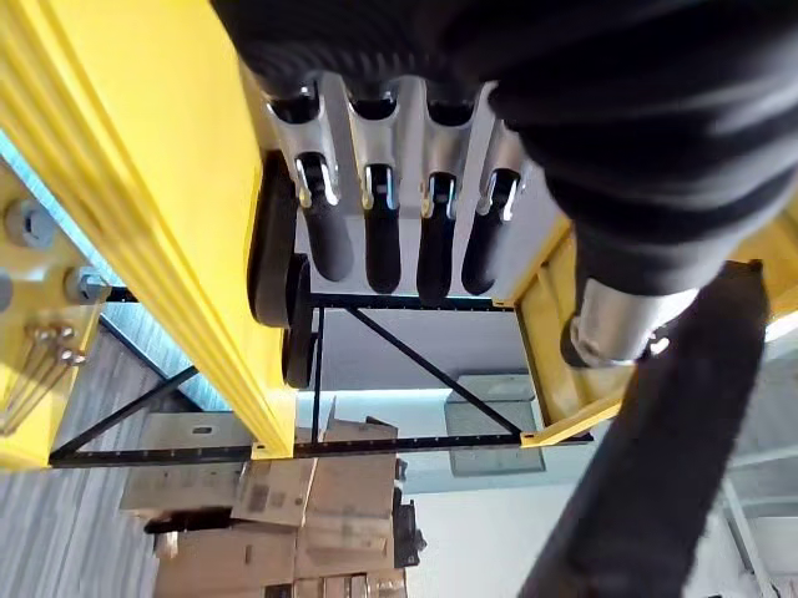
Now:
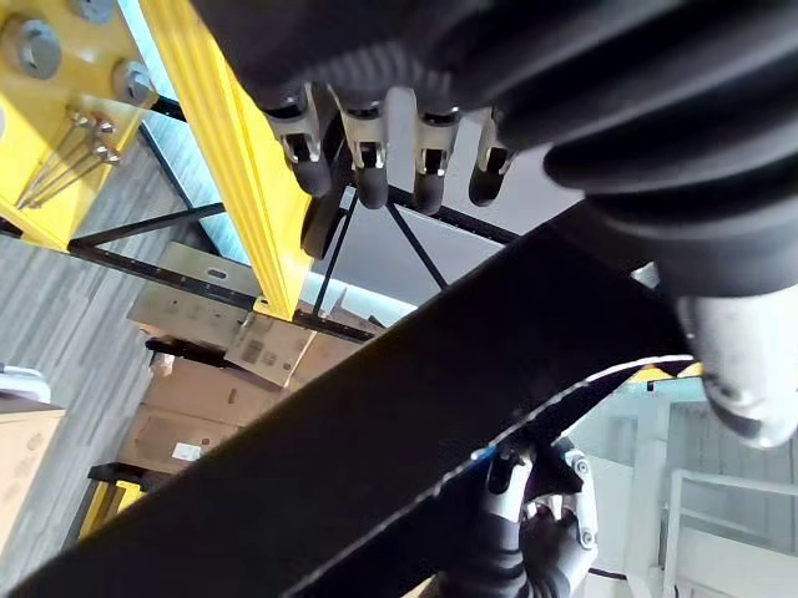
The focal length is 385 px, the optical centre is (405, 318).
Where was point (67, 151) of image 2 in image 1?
[33, 368]
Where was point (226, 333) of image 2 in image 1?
[226, 488]
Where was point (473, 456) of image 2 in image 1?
moved
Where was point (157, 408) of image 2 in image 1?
[172, 597]
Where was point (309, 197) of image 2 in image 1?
[282, 329]
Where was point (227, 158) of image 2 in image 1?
[199, 338]
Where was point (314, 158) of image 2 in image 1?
moved
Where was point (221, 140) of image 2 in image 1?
[190, 326]
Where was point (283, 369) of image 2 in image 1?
[295, 506]
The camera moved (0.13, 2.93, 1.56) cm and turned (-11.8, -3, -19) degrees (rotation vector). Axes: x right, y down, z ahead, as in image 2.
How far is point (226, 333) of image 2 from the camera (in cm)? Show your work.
Same point in image 1: (226, 488)
Lens distortion: small
Without the rotation = (226, 488) rotated by (11.8, 3, 19) degrees = (228, 341)
Parallax in y = 341 - 333 = 8 px, too small to triangulate
Estimated depth ~ 130.4 cm
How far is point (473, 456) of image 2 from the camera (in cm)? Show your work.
Same point in image 1: it moved, so can't triangulate
Estimated depth ~ 10.3 cm
